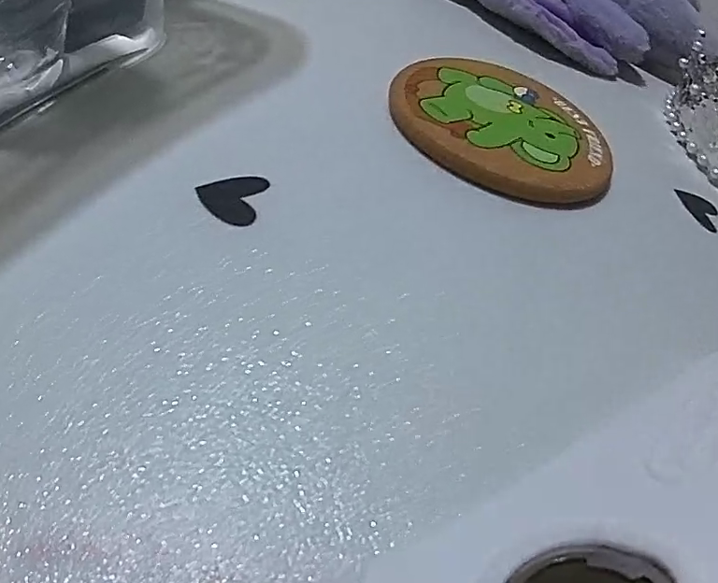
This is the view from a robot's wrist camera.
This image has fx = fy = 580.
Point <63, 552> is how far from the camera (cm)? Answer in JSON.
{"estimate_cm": 10.2}

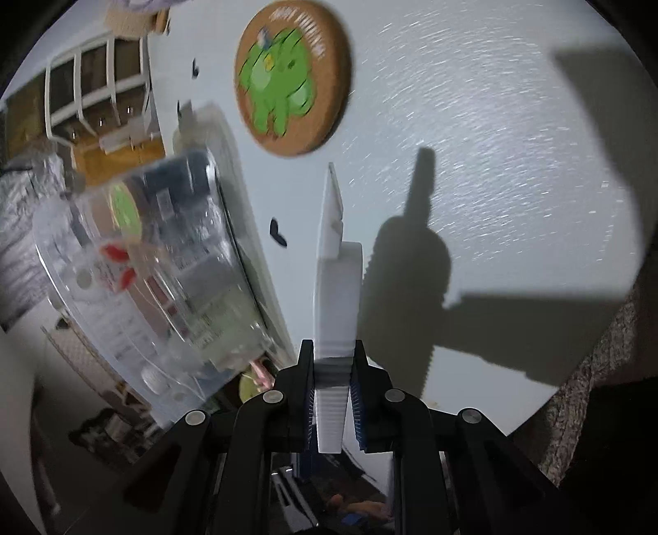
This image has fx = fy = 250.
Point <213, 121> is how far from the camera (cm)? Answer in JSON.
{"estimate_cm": 14.9}

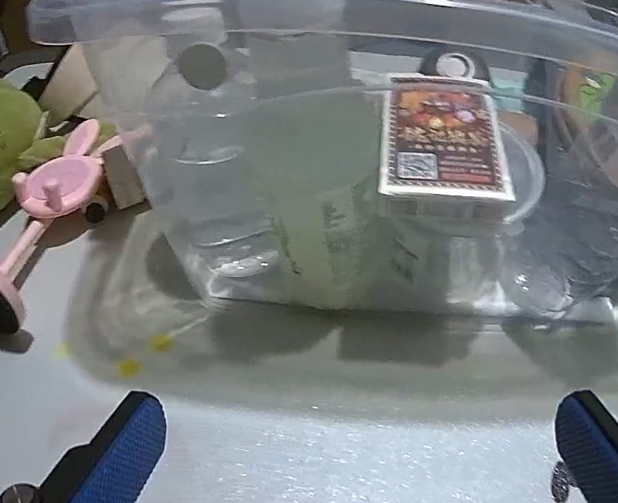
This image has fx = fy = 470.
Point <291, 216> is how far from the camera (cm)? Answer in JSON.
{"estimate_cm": 22.2}

